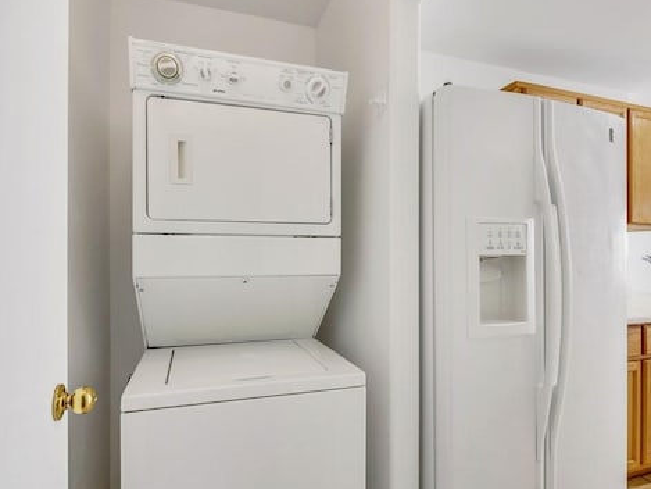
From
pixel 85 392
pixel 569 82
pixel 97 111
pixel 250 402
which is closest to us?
pixel 85 392

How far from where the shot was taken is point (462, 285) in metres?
1.38

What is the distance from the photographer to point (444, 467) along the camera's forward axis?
1.34 metres

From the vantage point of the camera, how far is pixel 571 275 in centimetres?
149

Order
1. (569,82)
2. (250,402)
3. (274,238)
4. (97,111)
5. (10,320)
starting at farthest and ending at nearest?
(569,82)
(97,111)
(274,238)
(250,402)
(10,320)

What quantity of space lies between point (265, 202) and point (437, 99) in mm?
745

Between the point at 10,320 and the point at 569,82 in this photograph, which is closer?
the point at 10,320

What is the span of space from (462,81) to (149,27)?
2.22 meters

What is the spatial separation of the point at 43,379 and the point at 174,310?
32.0 inches

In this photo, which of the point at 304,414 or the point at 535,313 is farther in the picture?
the point at 535,313

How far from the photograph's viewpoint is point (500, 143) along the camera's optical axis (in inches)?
56.9

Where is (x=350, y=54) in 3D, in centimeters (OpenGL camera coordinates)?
(11, 91, -179)

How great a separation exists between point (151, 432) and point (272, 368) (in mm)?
418

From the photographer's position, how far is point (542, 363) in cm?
147

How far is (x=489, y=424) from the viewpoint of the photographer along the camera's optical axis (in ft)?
4.55

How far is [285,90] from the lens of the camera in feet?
4.51

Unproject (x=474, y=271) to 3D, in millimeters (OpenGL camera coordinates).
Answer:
(542, -102, -1387)

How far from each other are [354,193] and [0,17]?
4.51ft

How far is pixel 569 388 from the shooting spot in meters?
1.53

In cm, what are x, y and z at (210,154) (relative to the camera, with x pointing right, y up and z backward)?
(-42, 32, -128)

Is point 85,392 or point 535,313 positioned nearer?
point 85,392

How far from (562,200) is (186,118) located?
144 cm

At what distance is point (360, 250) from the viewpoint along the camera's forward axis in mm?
1665
